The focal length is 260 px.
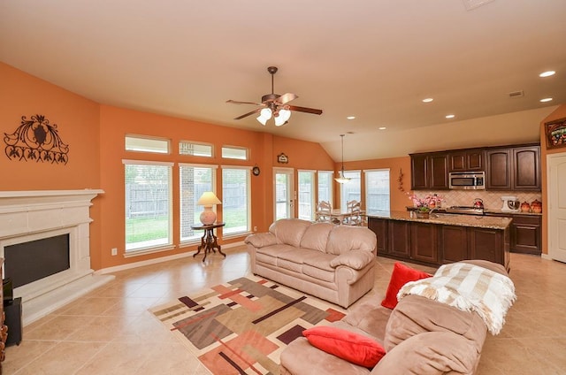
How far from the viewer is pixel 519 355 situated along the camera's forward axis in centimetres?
231

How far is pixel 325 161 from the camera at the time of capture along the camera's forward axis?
9125 millimetres

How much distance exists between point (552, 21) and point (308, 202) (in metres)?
6.74

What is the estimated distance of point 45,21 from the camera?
2273mm

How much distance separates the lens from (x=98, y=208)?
4492 mm

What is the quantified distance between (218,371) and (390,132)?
6.78 m

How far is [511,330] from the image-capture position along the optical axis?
270 centimetres

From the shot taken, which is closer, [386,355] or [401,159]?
[386,355]

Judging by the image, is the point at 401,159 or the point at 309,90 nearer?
the point at 309,90

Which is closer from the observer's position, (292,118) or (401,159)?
(292,118)

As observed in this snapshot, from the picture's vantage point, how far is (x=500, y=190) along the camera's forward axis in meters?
5.88

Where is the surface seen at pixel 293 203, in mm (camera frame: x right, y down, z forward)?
(313, 504, 7918)

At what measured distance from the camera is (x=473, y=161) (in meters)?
6.16

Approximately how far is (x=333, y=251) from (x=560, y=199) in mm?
4521

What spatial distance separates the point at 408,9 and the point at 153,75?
3.01 meters

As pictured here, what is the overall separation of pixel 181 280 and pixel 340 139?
610 cm

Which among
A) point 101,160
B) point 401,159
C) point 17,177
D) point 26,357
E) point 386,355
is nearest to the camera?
point 386,355

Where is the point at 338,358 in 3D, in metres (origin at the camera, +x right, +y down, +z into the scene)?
(0.29, 0.89, 1.33)

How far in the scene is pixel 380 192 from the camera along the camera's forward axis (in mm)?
8469

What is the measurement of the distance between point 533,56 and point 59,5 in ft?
15.6

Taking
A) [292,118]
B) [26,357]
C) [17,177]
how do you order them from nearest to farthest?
1. [26,357]
2. [17,177]
3. [292,118]

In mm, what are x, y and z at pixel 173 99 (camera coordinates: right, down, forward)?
(-1824, -1469, 4293)

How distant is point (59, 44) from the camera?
2645 millimetres
